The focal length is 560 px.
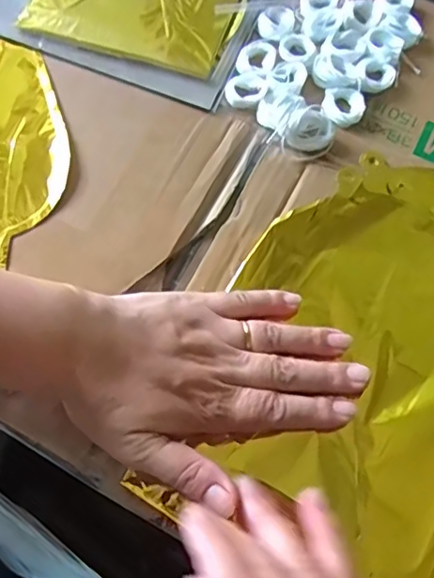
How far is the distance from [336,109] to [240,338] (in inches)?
7.25

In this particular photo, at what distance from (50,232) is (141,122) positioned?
0.336 ft

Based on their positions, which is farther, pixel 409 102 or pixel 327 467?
pixel 409 102

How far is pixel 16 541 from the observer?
0.46 metres

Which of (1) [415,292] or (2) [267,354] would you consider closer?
(2) [267,354]

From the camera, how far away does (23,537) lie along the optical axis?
18.30 inches

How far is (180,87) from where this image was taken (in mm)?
395

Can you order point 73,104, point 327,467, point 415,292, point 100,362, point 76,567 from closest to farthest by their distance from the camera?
point 100,362 < point 327,467 < point 415,292 < point 73,104 < point 76,567

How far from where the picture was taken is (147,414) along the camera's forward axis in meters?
0.27

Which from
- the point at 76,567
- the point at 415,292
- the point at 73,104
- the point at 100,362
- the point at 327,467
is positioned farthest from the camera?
the point at 76,567

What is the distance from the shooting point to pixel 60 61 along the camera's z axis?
0.40 metres

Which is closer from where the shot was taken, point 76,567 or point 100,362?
point 100,362

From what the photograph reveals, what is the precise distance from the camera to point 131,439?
0.891ft

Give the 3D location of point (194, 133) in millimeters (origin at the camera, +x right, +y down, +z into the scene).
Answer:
(-15, -105, 383)

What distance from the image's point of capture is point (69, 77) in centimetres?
39.3

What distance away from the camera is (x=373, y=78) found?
0.41 meters

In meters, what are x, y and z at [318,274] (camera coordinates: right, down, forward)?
(0.061, -0.009, 0.348)

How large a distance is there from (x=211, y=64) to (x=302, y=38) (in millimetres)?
71

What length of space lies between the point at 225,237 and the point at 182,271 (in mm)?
35

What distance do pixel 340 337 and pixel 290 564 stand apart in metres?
0.13

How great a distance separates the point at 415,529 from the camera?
0.963 ft

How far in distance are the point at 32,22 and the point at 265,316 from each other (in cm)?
27.6

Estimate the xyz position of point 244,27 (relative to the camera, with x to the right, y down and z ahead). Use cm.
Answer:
(2.0, -19.4, 42.1)
